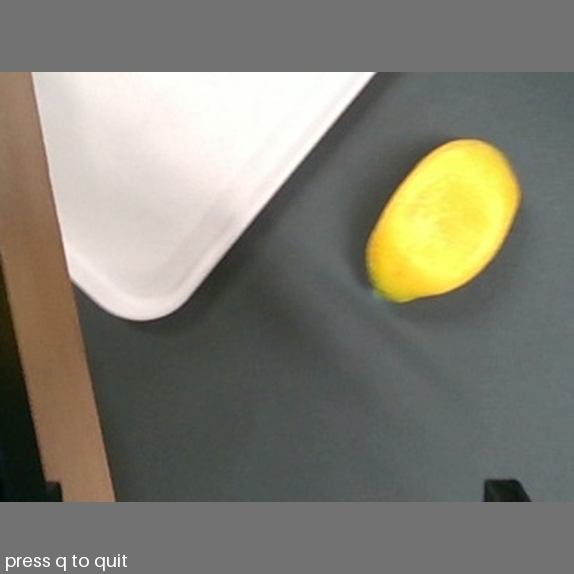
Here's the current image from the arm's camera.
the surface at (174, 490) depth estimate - 39.5 cm.
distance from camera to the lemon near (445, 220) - 31.6 cm.
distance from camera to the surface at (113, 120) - 36.9 cm.
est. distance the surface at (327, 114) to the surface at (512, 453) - 19.8 cm.
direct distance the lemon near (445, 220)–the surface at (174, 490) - 21.1 cm.
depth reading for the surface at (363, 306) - 36.3 cm.
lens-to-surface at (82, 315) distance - 39.0 cm.
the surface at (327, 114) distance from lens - 35.1 cm.
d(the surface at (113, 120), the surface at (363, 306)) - 16.3 cm.
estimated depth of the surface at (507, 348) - 35.4 cm.
